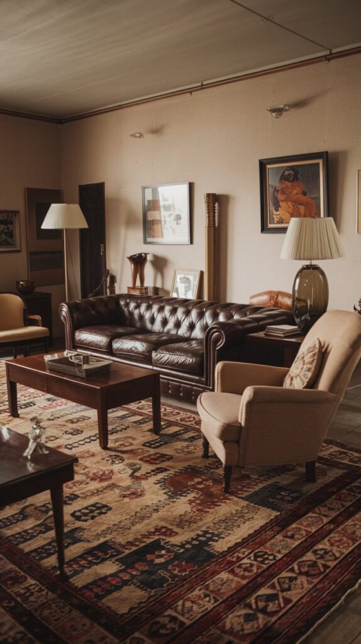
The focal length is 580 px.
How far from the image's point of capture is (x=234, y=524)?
2.94 m

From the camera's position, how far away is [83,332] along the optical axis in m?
6.16

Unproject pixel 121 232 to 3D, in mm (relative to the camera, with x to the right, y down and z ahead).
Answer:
(-814, -1227, 7906)

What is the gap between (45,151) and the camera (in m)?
8.34

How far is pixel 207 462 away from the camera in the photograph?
373 centimetres

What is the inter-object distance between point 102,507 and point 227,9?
12.3 ft

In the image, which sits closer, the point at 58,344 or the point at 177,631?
the point at 177,631

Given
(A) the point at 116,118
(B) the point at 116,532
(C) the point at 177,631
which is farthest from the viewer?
(A) the point at 116,118

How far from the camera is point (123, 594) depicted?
2.36 m

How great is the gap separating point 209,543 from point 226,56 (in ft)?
15.2

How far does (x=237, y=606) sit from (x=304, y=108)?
192 inches

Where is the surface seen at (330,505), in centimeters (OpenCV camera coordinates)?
(81, 99, 312)

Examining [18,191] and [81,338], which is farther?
[18,191]

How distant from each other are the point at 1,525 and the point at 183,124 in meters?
5.35

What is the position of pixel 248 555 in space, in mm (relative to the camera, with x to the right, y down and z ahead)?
(311, 1074, 2654)

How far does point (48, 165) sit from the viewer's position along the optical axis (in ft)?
27.5

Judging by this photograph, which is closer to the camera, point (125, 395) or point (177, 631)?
point (177, 631)

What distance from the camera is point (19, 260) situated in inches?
318

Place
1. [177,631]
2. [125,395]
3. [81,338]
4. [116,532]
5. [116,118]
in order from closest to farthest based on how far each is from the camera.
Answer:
[177,631], [116,532], [125,395], [81,338], [116,118]

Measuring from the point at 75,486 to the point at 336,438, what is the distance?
1.91m

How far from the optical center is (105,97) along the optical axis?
24.0 ft

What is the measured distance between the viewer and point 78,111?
801cm

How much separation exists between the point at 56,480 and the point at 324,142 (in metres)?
4.45
